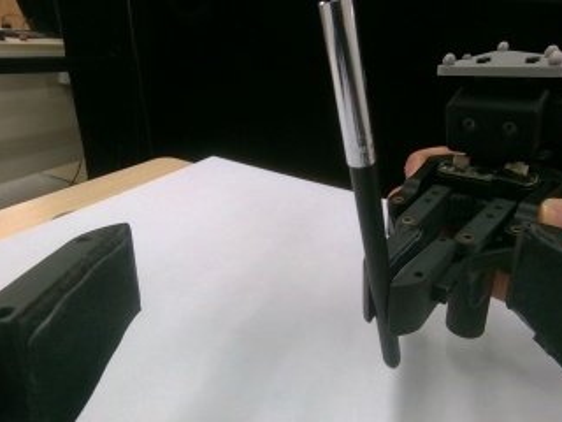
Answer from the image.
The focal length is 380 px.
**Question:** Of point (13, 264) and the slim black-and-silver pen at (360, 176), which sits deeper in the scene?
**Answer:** Point (13, 264).

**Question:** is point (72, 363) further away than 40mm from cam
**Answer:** Yes.

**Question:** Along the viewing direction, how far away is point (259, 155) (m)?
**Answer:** 1.404m.

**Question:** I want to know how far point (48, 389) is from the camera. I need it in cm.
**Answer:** 5.9cm.

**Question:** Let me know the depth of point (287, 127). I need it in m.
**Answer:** 1.309m.

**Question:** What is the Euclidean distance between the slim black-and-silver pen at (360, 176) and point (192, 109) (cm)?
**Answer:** 146.4cm.

